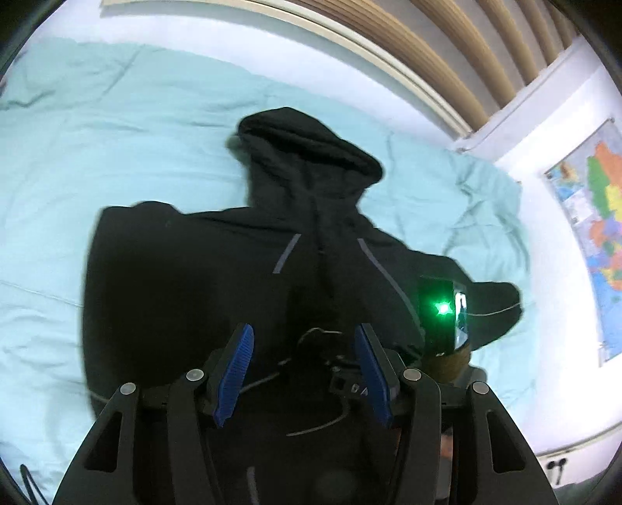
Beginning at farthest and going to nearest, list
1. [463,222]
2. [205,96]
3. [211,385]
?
[463,222] > [205,96] > [211,385]

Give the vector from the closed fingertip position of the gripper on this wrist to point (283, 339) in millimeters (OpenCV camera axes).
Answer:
(-29, 61, 153)

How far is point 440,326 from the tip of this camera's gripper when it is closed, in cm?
11.0

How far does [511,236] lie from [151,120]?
1128mm

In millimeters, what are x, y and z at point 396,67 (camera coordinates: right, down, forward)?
(271, -593, 508)

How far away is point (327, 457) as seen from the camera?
0.746 feet

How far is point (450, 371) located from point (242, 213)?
306 mm

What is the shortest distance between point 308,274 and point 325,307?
0.05 metres

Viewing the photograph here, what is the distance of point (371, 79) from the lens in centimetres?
56.6

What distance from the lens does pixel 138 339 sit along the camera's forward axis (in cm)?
19.7

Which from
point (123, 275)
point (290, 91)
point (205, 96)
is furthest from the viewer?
point (290, 91)

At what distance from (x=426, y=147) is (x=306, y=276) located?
693 millimetres

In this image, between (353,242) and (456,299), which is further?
(353,242)

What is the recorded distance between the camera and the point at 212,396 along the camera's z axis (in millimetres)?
69

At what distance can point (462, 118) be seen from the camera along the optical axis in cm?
68.7

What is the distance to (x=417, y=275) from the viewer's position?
46.5 centimetres

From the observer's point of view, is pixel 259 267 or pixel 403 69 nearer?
pixel 259 267

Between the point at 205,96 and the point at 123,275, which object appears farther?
the point at 205,96

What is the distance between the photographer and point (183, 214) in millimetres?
281

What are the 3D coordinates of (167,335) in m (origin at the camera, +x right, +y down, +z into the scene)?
(-0.149, 0.078, 0.214)

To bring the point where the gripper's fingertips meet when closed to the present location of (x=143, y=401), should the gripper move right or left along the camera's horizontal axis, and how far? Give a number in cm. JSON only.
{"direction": "left", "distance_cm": 6.0}

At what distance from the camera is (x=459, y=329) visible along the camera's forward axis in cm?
15.3

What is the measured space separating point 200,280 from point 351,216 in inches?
11.27

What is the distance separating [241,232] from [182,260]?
90mm

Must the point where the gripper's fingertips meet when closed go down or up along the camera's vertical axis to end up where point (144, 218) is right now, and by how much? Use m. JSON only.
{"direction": "up", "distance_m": 0.092}

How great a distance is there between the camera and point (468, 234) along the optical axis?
0.64m

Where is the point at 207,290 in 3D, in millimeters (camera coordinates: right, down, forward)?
(-115, 33, 257)
